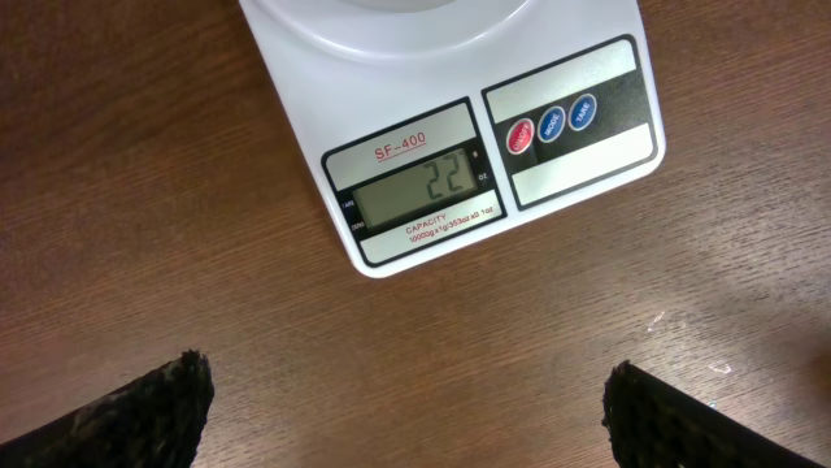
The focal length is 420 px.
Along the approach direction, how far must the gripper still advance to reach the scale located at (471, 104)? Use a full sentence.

Along where the gripper points, the separation between its tips and the scale located at (471, 104) is 11.4 centimetres.

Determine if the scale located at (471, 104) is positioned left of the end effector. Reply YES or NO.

NO.

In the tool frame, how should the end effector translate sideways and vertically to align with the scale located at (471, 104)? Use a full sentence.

In the gripper's own frame, pointing the fingers straight at the scale located at (471, 104) calls for a shift of 2.4 centimetres to the right and 4.3 centimetres up.

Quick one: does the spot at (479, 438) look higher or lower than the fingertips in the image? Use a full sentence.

In the image, the spot at (479, 438) appears lower than the fingertips.

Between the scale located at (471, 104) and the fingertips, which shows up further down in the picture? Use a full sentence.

In the picture, the fingertips appear further down.

